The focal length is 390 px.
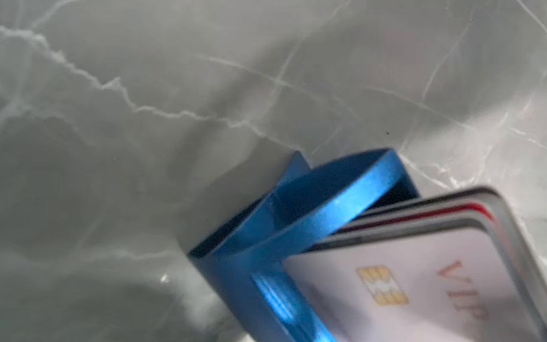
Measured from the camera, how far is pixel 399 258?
0.263ft

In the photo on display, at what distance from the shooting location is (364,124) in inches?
5.18

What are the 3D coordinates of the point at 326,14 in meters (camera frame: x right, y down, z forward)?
(0.017, -0.048, 0.125)

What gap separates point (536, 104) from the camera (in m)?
0.170

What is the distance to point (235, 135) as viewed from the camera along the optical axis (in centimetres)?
11.4

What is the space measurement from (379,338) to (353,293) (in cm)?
1.5

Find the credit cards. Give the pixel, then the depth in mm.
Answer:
(438,318), 84 mm

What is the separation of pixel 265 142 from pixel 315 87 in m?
0.024

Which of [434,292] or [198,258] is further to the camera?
[198,258]

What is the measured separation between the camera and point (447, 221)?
0.071 meters

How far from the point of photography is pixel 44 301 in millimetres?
97

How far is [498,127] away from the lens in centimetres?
15.9

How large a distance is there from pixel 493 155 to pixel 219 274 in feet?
0.412

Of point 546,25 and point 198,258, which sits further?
point 546,25

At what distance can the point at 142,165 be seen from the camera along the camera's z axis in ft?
0.343

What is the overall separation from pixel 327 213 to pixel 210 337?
0.177 ft

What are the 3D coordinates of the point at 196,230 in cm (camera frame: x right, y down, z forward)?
(-2.0, 1.5, 11.0)

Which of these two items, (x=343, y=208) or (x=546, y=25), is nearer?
(x=343, y=208)
